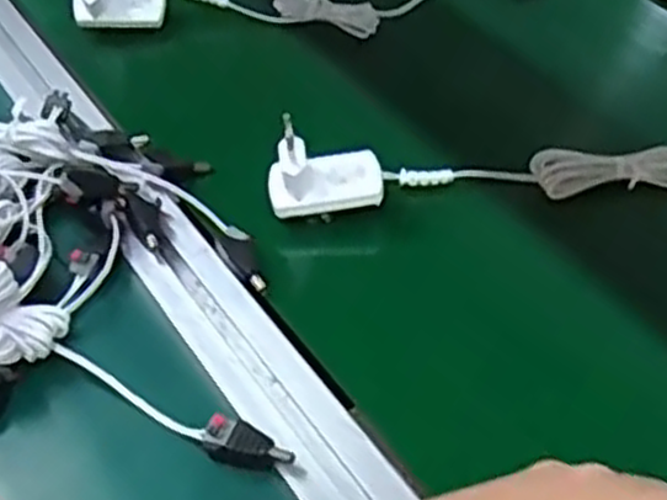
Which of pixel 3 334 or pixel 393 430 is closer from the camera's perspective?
pixel 3 334

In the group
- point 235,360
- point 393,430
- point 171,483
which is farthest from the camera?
point 393,430

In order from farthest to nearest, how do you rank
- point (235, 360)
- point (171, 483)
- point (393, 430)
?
point (393, 430) → point (235, 360) → point (171, 483)

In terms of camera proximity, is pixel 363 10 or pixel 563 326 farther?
pixel 363 10

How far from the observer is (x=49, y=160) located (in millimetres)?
484

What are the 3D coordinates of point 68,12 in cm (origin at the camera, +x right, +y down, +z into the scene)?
(-18.2, -16.3, 62.1)

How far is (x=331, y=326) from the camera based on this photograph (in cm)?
48.9

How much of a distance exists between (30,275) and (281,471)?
16.0 cm

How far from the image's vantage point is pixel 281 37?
640 mm

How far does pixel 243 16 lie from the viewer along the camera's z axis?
64.3 centimetres

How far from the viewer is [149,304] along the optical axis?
451mm

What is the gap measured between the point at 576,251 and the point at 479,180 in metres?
0.068

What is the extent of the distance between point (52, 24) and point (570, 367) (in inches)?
16.23

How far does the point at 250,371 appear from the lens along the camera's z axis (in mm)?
425

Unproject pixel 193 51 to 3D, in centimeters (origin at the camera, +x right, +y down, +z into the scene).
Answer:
(-10.3, -14.6, 66.6)

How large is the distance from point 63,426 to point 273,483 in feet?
0.330

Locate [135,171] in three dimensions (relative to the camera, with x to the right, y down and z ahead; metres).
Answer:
(-0.109, -0.043, 0.502)

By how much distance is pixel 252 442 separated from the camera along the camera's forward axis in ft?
1.258

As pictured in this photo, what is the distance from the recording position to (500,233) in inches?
19.83

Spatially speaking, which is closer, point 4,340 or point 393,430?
point 4,340

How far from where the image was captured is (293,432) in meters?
0.392

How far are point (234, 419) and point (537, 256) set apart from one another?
0.208m

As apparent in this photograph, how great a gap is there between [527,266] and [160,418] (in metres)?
0.222
